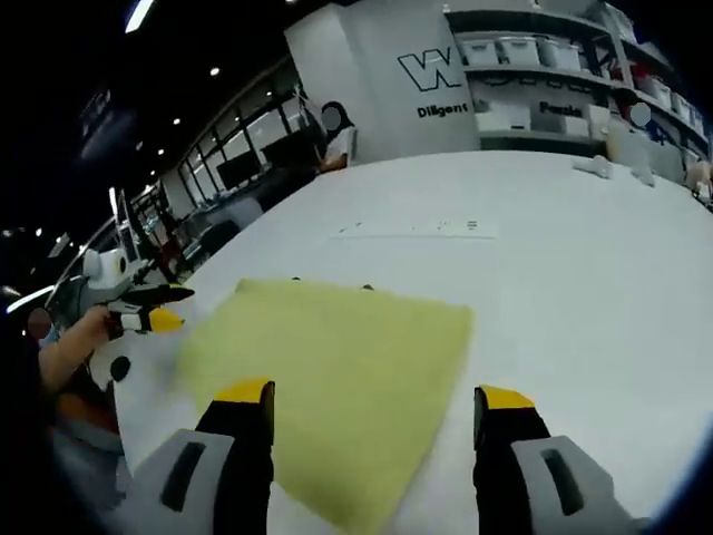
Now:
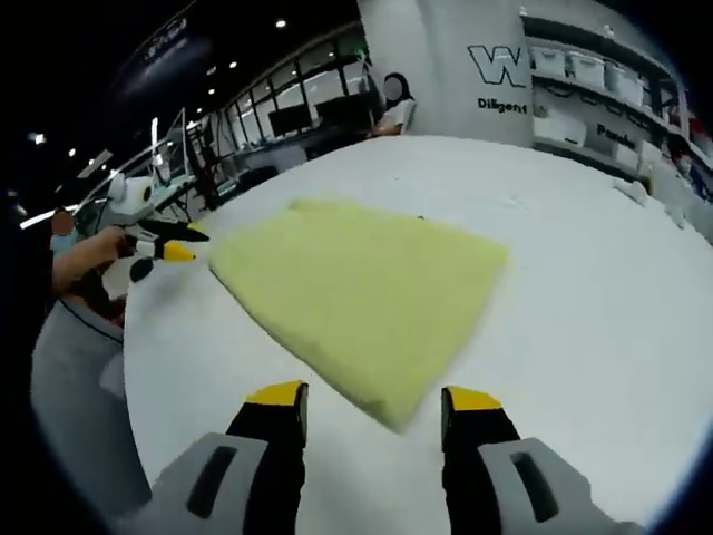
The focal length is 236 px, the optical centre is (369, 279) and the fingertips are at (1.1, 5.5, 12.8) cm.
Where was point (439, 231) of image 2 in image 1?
[394, 301]
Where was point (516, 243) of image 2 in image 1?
[481, 285]
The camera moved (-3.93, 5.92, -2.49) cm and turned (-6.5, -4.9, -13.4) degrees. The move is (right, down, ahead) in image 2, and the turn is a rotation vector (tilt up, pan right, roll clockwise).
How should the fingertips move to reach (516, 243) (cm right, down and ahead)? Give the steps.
In image 1: (481, 285)
Lens distortion: too large to triangulate
Estimated depth ≈ 23.3 cm
Right of the camera ≈ 17.1 cm
Down from the camera ≈ -4.2 cm
From the fingertips = (right, down, depth) − fingertips = (17.1, -4.2, 23.3) − (1.1, 5.5, 12.8) = (16.0, -9.7, 10.5) cm
Between the fingers? no
